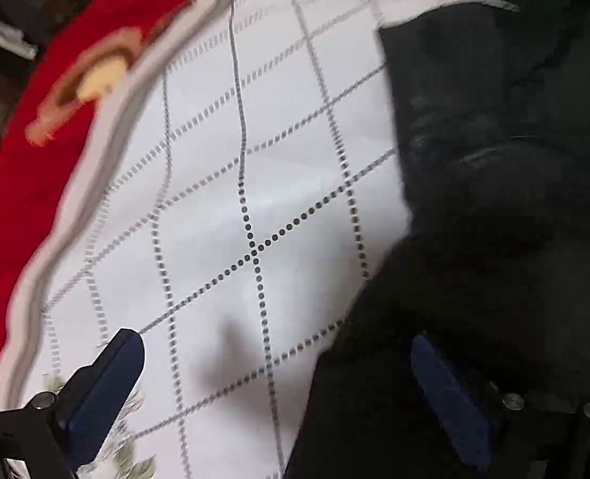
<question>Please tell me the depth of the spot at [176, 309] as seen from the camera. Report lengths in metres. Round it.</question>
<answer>Close to 0.16 metres.</answer>
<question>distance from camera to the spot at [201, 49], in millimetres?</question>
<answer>209 millimetres.</answer>
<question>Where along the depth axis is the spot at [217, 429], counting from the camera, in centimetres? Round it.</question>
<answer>Around 14 centimetres.</answer>
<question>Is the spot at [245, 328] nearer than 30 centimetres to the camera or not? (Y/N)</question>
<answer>Y</answer>
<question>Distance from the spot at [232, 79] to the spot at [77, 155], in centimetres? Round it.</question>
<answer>I'd say 14 centimetres.</answer>
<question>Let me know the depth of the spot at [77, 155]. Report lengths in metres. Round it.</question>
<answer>The spot at [77, 155] sits about 0.21 metres away.</answer>
